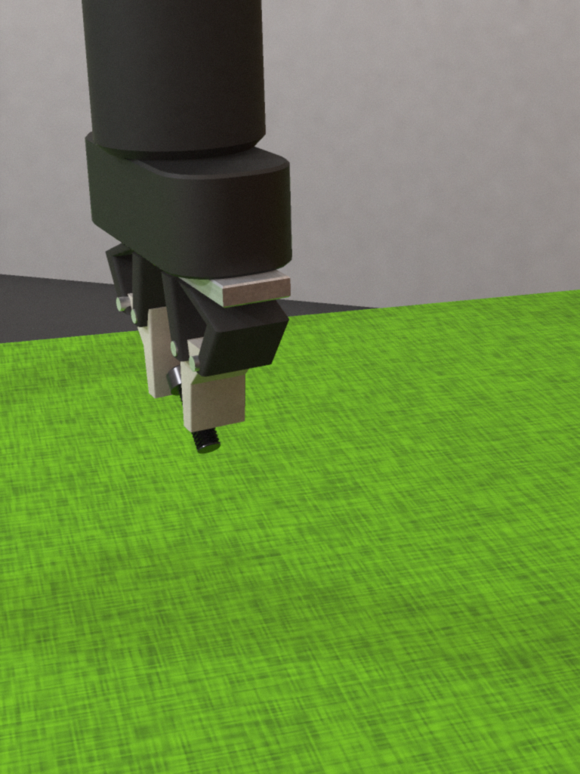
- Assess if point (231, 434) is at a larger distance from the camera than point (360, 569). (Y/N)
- Y
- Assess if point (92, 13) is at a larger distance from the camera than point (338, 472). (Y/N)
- N
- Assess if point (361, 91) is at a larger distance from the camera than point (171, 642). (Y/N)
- Y
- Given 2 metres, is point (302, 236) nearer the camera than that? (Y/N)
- N
